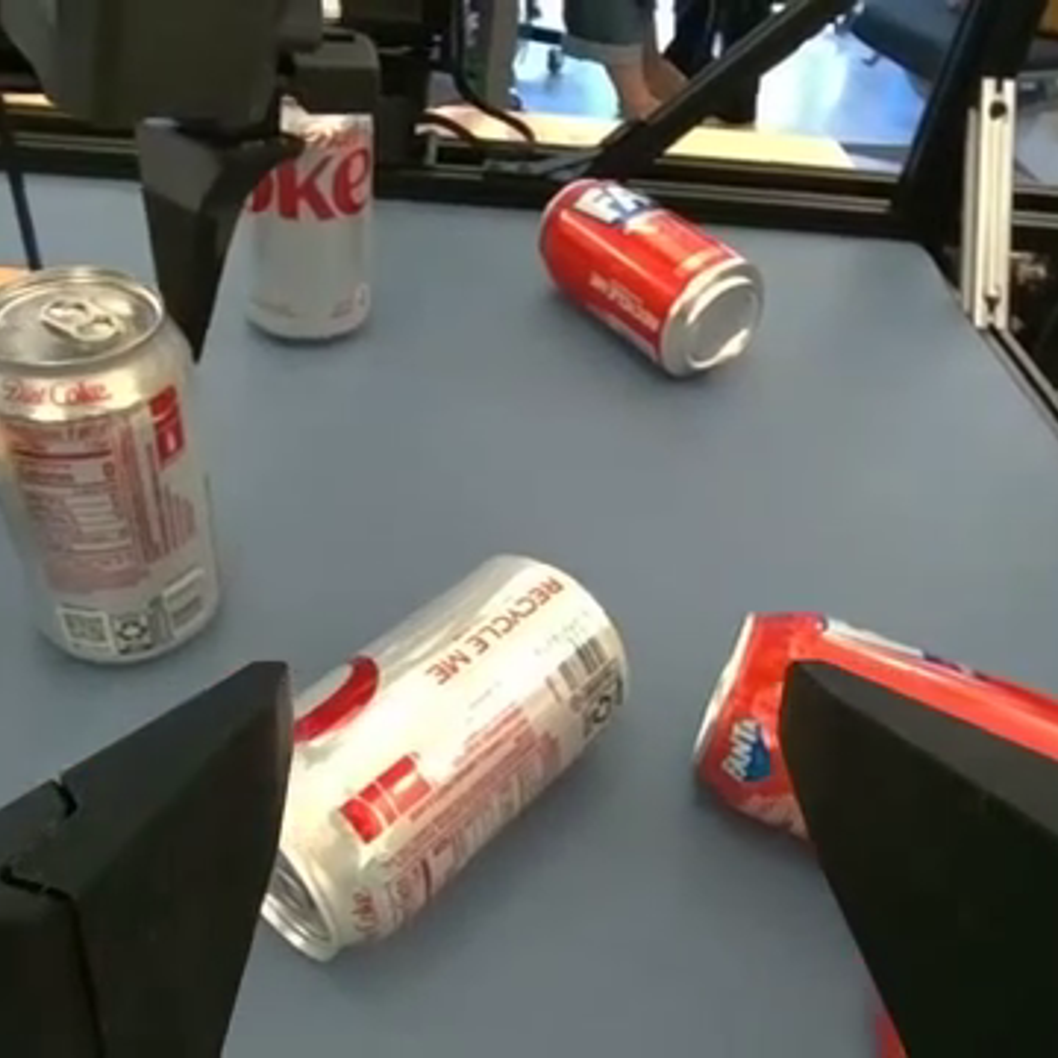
(1) If a banner gradually covered the image from the bottom up, which of the slim can at <1012, 709> or the silver-red can at <639, 265> would be hidden first?
Solution: the slim can
(2) Sweeping a vertical line from the image's left edge toward its right, would it reach the silver-and-red can at <456, 715> before the silver-red can at <639, 265>?
Solution: yes
(3) In the camera image, the slim can at <1012, 709> is absent from which side of the silver-red can at <639, 265>: left or right?
Solution: left
(4) Does moving the silver-and-red can at <456, 715> a short way to the right in the image take it farther from the slim can at <1012, 709>?
Solution: no
(5) Does the silver-red can at <639, 265> miss out on being the less distant of it and the slim can at <1012, 709> from the lens?
Solution: yes
